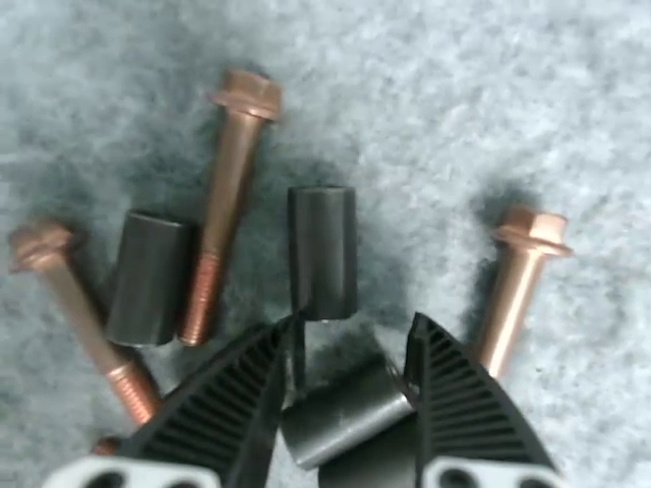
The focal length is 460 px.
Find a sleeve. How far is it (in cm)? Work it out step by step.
Pixel: (346, 413)
Opposite edges: (287, 446), (397, 384)
Apparent size = sqrt((397 - 287)**2 + (446 - 384)**2) = 126 px
Real size ~ 3.2 cm
Distance = focal length * real size / apparent size = 460 * 3.2 / 126 = 11.7 cm
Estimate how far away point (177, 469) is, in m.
0.071
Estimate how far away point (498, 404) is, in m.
0.090
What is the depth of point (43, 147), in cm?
12.5
